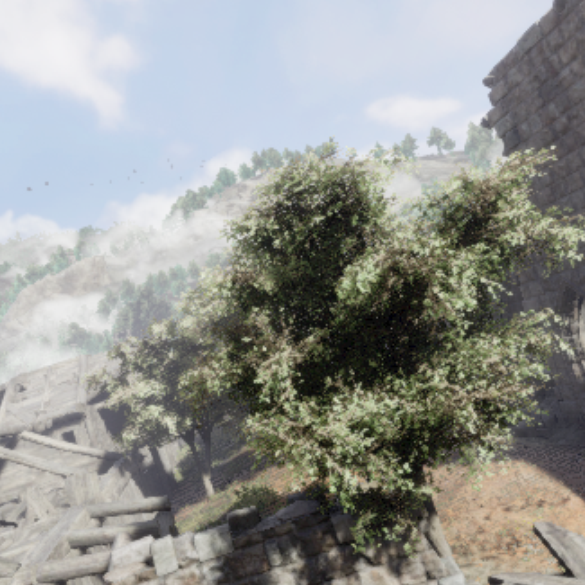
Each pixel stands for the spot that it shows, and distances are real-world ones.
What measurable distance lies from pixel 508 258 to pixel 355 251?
2.51m

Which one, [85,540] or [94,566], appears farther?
[85,540]

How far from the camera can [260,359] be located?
336 inches

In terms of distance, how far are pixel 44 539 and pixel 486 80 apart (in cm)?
1617

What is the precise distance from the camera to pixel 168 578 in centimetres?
780

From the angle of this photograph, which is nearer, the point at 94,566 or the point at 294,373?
the point at 294,373

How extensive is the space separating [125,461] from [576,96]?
19.9 meters

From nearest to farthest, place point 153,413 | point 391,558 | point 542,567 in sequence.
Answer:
point 391,558 → point 542,567 → point 153,413

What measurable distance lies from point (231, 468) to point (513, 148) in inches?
787

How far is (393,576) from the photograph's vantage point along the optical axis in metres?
8.39

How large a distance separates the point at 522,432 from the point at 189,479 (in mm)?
20933

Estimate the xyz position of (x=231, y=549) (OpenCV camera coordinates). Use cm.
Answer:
(-92, 371, 798)

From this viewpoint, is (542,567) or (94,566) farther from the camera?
(94,566)

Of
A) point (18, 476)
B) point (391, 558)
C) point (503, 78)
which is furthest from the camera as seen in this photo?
point (18, 476)

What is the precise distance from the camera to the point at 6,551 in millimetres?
13464

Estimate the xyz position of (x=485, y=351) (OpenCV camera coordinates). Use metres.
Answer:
(2.66, 0.89, 8.63)

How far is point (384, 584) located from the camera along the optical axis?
8357mm

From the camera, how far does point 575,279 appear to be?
15.1 meters

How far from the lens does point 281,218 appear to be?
32.1 feet

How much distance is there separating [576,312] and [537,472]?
15.2ft

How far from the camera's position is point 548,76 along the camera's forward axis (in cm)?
1403

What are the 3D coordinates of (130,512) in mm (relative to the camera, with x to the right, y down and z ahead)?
(-4793, 6455, 15933)

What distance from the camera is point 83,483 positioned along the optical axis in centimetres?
1697
